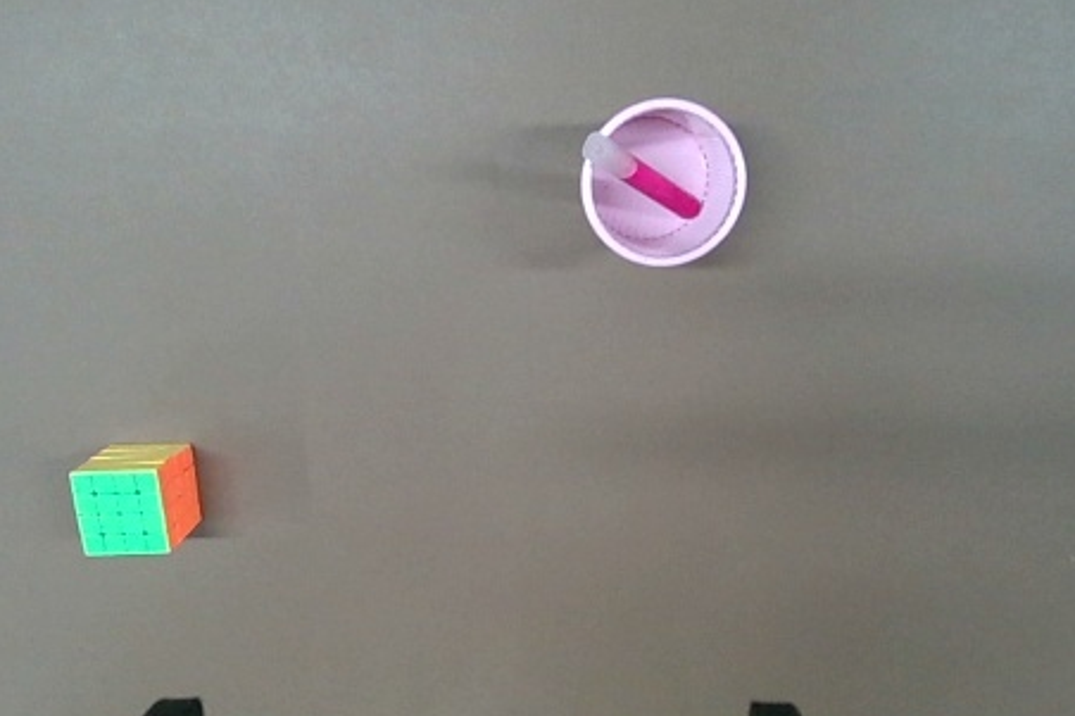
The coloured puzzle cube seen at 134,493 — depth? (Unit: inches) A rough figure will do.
Approximately 24 in.
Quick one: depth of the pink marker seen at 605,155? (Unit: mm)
Roughly 500 mm.
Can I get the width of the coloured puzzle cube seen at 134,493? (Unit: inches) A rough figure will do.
Somewhere near 3 in.
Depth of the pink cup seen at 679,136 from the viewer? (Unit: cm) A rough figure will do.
The camera is 57 cm from the pink cup seen at 679,136.
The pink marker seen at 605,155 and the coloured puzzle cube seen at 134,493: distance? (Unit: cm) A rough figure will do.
My estimate is 37 cm.
